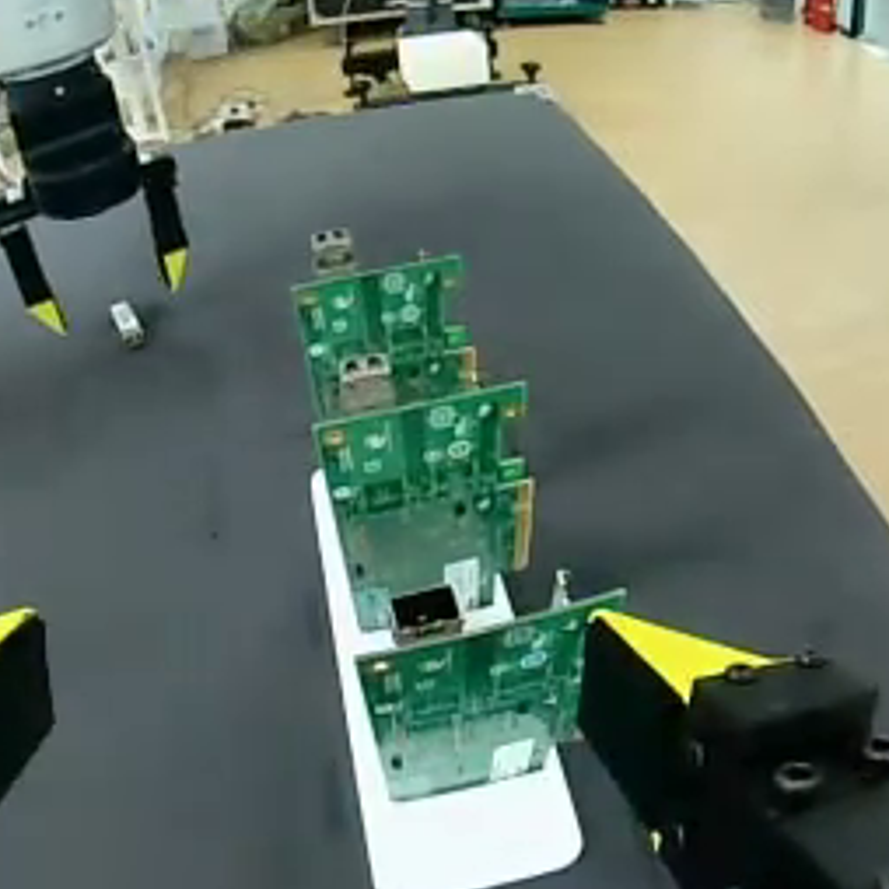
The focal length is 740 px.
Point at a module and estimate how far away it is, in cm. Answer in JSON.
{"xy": [432, 491], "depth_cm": 23.8}
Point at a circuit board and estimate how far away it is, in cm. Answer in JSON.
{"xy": [425, 362], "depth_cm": 29.8}
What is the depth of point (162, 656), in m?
0.323
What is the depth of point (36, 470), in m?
0.435
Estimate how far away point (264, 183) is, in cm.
68.7
